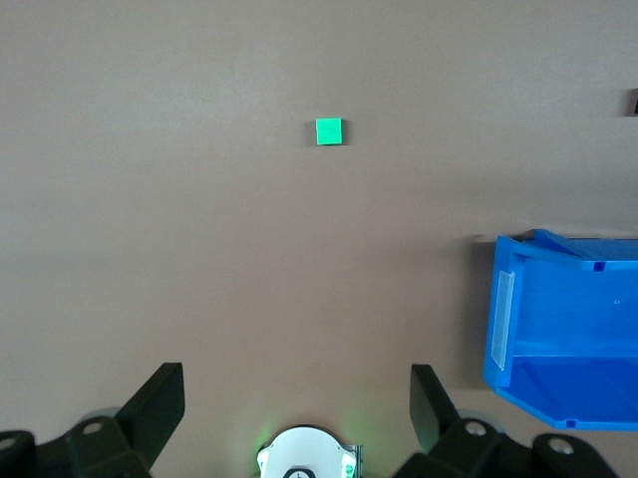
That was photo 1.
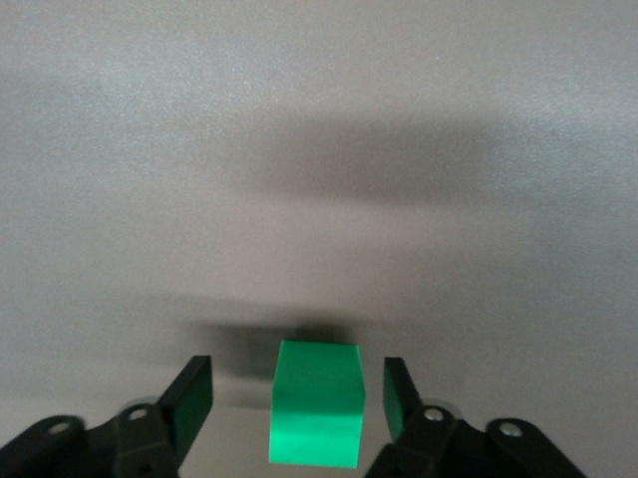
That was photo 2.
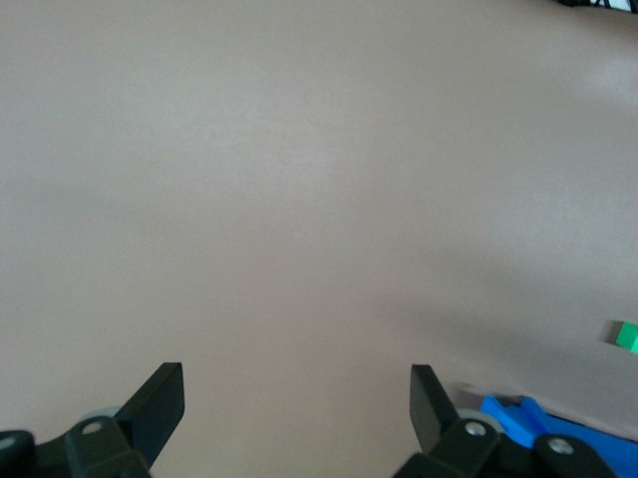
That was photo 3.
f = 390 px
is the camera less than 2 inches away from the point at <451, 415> No.
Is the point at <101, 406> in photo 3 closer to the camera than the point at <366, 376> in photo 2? No.
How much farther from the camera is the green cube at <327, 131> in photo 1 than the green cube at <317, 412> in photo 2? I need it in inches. 16.3 inches.
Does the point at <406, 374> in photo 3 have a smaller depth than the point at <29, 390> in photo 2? No.
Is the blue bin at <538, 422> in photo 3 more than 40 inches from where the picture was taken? No.
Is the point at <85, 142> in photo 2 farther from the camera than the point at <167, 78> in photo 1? No.
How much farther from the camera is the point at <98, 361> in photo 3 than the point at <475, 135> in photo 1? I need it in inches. 4.8 inches.
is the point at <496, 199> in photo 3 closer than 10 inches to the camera No.
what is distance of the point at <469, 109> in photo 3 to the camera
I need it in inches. About 21.9 inches.
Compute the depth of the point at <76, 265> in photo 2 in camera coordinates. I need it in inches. About 6.4 inches.
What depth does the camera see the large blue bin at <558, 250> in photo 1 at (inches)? About 20.4 inches.
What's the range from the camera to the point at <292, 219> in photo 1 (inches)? About 24.3 inches.
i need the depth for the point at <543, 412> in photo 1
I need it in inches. About 21.0 inches.
